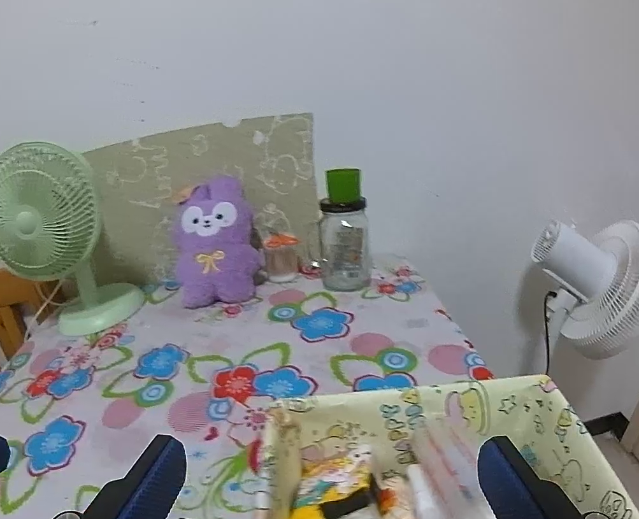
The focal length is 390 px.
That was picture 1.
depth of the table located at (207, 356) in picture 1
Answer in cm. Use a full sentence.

Relative to the camera, the table located at (207, 356) in picture 1 sits at a depth of 47.2 cm.

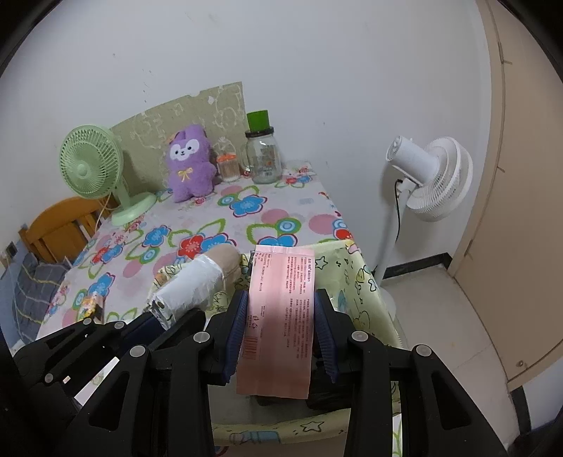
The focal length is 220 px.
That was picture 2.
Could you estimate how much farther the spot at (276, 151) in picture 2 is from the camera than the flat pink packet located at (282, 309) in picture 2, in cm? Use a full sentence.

Measured from the camera, the spot at (276, 151) in picture 2 sits behind the flat pink packet located at (282, 309) in picture 2 by 39.4 cm.

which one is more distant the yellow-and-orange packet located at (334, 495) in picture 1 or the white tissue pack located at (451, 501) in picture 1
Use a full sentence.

Between the yellow-and-orange packet located at (334, 495) in picture 1 and the white tissue pack located at (451, 501) in picture 1, the greater distance from the camera belongs to the yellow-and-orange packet.

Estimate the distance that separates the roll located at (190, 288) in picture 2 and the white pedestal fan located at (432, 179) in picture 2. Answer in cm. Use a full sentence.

Going straight from the roll located at (190, 288) in picture 2 to the white pedestal fan located at (432, 179) in picture 2 covers 66.2 cm.

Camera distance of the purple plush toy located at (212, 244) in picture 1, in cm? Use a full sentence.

Measured from the camera, the purple plush toy located at (212, 244) in picture 1 is 60.3 cm away.

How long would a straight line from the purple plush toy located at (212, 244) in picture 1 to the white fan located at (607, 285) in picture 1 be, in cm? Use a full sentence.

distance from the purple plush toy located at (212, 244) in picture 1 to the white fan located at (607, 285) in picture 1 is roughly 69.9 cm

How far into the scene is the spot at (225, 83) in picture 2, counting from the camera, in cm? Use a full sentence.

The camera's distance to the spot at (225, 83) in picture 2 comes out to 48.7 cm.

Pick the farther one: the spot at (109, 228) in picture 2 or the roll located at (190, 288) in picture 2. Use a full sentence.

Ranking the spot at (109, 228) in picture 2 and the roll located at (190, 288) in picture 2 by depth, the farther comes out as the spot at (109, 228) in picture 2.

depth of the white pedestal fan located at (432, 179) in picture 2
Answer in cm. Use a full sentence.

The z-distance from the camera to the white pedestal fan located at (432, 179) in picture 2 is 50.1 cm.

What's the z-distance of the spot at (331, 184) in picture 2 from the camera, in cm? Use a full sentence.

The range from the camera to the spot at (331, 184) in picture 2 is 72.5 cm.

